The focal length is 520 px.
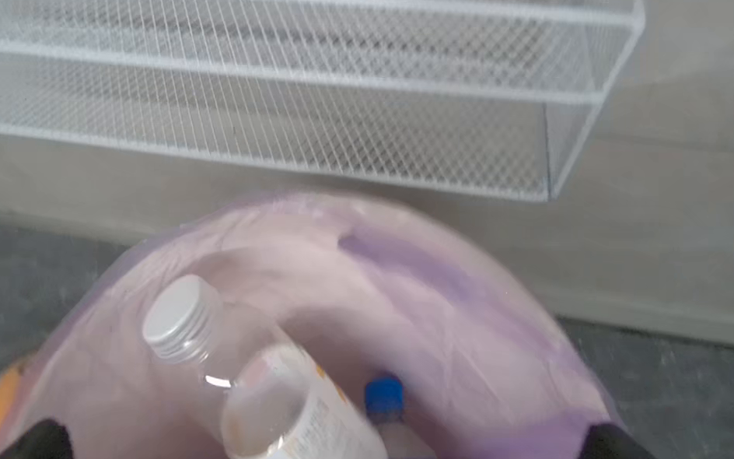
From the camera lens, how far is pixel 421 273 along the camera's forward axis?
0.32m

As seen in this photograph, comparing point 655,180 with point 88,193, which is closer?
point 655,180

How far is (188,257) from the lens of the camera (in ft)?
0.96

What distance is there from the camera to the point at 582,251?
550mm

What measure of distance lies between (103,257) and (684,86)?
24.05 inches

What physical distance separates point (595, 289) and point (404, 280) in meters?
0.34

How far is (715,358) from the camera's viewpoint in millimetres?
578

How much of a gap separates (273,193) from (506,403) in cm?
17.7

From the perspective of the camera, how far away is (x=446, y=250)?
11.35 inches

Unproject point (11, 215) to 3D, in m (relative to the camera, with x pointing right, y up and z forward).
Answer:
(-0.463, 0.019, 0.650)

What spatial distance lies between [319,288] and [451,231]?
11.6 cm

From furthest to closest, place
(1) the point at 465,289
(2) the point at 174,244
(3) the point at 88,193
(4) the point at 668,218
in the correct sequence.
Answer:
(3) the point at 88,193, (4) the point at 668,218, (1) the point at 465,289, (2) the point at 174,244

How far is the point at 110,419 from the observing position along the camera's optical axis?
0.29 m

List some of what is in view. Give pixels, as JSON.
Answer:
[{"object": "clear white-capped bottle", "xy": [300, 430]}]

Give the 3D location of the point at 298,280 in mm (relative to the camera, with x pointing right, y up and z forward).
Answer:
(-47, -30, 356)

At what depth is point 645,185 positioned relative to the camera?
46.7 centimetres

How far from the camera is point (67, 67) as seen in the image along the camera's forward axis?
0.37 meters

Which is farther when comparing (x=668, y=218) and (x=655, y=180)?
(x=668, y=218)
